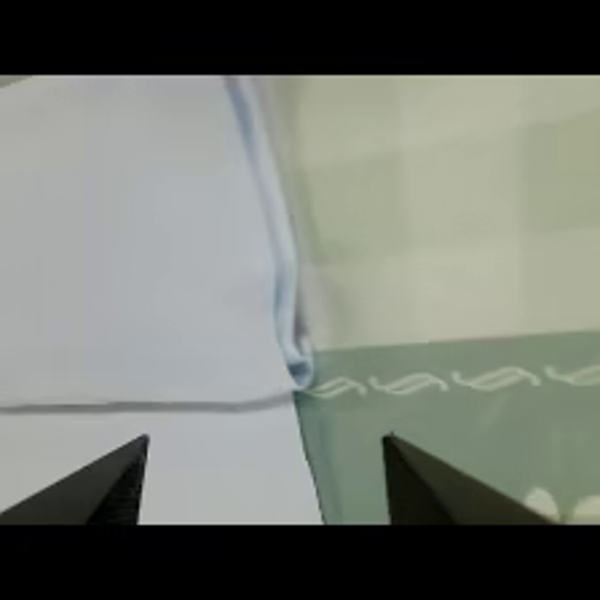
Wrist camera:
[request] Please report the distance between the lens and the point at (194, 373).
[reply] 31.9cm
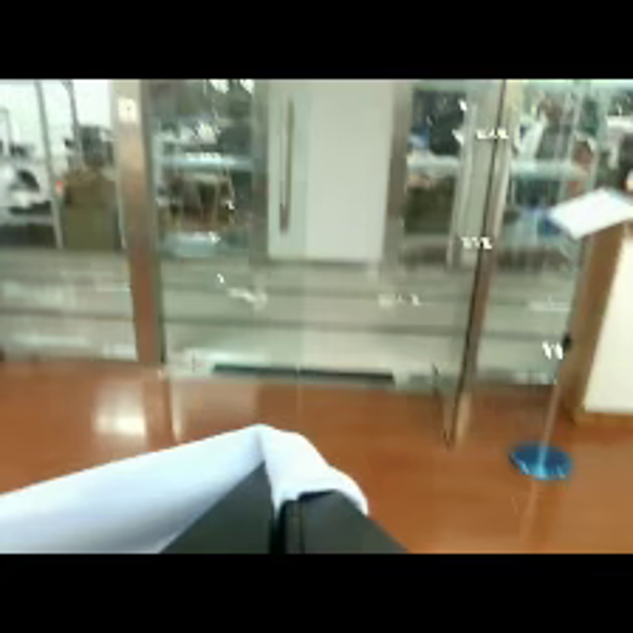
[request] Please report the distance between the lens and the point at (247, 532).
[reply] 14.1cm
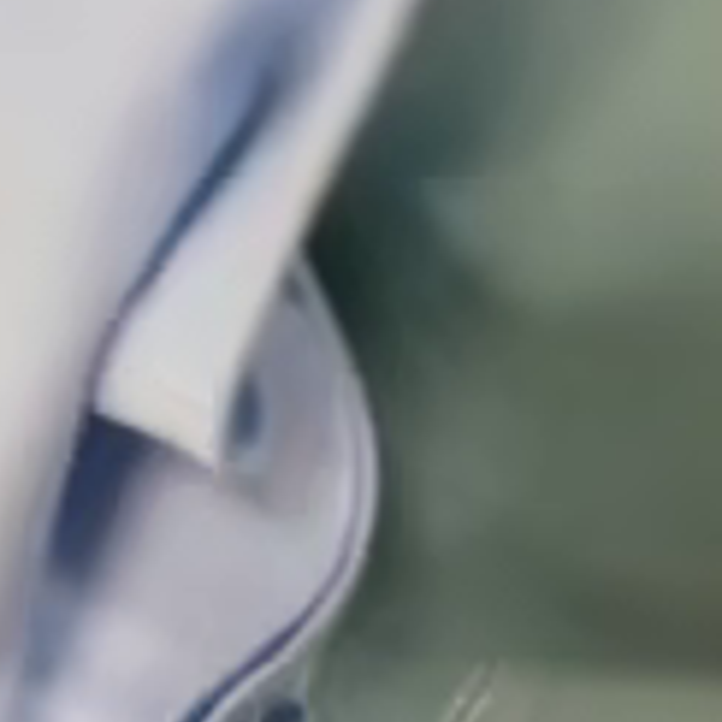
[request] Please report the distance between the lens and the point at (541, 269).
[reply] 14.0cm
